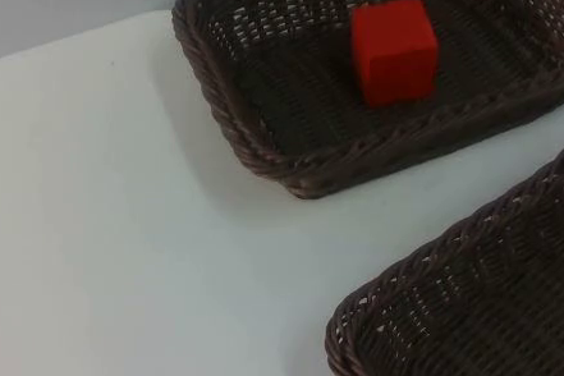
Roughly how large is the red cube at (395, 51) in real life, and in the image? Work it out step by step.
True size ~ 6.9 cm
Endpoints: (386, 2), (405, 100)
Size in pixels = sqrt((405 - 386)**2 + (100 - 2)**2) = 100 px
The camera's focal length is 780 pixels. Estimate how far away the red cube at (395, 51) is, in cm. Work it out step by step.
Distance from the camera = focal length * true size / size in pixels = 780 * 6.9 / 100 = 53.8 cm
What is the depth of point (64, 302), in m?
0.505
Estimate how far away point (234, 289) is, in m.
0.506
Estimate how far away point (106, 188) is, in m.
0.554
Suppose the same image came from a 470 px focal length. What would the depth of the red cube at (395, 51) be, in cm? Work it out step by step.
Distance from the camera = focal length * true size / size in pixels = 470 * 6.9 / 100 = 32.4 cm
